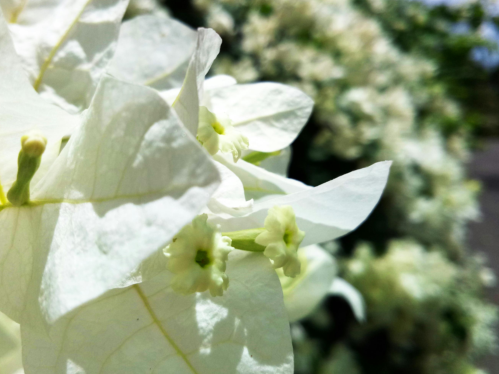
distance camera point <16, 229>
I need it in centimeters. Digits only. 7.9
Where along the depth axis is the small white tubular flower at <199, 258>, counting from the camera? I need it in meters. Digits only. 0.074
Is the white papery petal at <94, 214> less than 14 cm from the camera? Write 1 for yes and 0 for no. 1
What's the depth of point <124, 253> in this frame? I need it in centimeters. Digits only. 6.2
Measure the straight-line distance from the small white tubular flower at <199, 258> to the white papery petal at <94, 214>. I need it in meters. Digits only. 0.016
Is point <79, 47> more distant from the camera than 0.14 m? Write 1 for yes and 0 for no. 0
